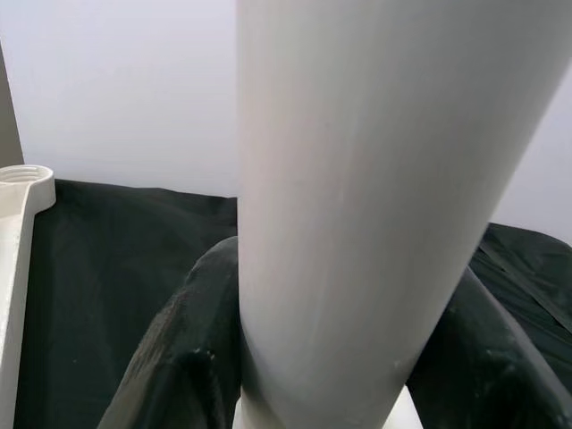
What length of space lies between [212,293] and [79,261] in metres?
0.328

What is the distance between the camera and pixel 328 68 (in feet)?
0.146

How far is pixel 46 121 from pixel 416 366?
44.2cm

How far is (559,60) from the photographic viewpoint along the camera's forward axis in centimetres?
4.4

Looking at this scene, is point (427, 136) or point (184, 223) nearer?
point (427, 136)

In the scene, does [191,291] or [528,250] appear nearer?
[191,291]

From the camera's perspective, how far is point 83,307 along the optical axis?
275 mm

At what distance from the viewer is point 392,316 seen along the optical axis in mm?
54

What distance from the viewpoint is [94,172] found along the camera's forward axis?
41.4 centimetres

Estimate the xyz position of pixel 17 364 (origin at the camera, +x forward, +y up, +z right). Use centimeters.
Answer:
(22.3, -9.6, -16.6)

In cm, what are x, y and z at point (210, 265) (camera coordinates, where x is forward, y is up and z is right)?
(6.9, -1.1, -1.4)

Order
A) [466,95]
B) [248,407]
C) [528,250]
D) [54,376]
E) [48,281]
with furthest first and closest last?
[528,250] > [48,281] > [54,376] > [248,407] > [466,95]

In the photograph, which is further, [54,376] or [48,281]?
[48,281]

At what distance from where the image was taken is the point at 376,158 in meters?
0.049

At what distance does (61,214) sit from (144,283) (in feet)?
0.510

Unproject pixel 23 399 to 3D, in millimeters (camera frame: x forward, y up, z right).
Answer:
(202, -106, -147)

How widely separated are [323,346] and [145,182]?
405 millimetres

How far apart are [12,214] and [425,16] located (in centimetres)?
45.2

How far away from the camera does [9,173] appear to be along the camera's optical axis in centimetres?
38.6

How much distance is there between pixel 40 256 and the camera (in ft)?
1.093

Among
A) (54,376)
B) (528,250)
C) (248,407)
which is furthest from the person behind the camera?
(528,250)

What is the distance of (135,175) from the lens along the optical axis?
41.5 cm
